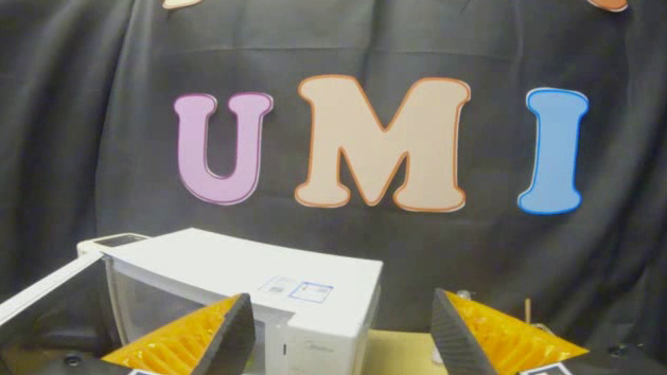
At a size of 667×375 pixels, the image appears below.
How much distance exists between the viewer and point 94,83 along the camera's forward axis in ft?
2.61

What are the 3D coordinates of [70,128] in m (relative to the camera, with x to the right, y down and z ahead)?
(-0.767, -0.169, 0.754)

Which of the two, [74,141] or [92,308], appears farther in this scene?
[74,141]

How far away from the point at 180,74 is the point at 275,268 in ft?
2.10

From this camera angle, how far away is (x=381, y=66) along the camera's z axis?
67.5 cm

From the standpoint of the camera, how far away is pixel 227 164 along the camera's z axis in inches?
31.06

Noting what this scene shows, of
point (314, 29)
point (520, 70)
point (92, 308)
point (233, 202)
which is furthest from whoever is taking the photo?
point (233, 202)

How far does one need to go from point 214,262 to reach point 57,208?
2.183 feet

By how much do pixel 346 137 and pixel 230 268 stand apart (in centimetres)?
38.5

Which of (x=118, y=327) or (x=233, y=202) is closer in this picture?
(x=118, y=327)

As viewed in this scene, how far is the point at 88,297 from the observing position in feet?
1.31

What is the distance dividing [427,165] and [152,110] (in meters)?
0.73

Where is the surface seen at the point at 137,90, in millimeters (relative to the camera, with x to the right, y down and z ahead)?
(-574, -304, 829)

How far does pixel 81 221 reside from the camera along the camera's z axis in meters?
0.81

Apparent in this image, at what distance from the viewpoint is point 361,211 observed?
71.7cm

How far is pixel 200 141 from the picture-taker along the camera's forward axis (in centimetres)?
79.9

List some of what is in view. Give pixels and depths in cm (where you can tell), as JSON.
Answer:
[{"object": "door", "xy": [31, 318]}, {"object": "microwave", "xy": [305, 318], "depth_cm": 36.2}]

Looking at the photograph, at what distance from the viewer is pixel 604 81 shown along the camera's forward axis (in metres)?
0.54
